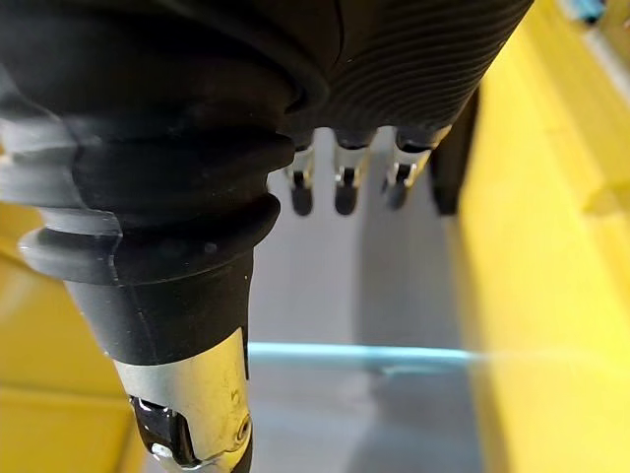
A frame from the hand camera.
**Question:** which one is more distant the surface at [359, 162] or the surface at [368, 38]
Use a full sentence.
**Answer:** Of the surface at [359, 162] and the surface at [368, 38], the more distant from the viewpoint is the surface at [359, 162].

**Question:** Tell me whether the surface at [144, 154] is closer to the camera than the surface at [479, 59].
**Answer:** Yep.

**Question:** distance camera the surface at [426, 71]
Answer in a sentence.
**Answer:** The distance from the camera to the surface at [426, 71] comes out to 7.8 cm.

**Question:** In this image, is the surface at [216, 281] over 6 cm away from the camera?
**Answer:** Yep.

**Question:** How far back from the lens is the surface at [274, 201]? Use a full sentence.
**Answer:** Measured from the camera, the surface at [274, 201] is 7.7 cm away.

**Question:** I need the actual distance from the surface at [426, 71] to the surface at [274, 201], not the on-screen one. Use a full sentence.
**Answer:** distance from the surface at [426, 71] to the surface at [274, 201] is roughly 5.2 cm

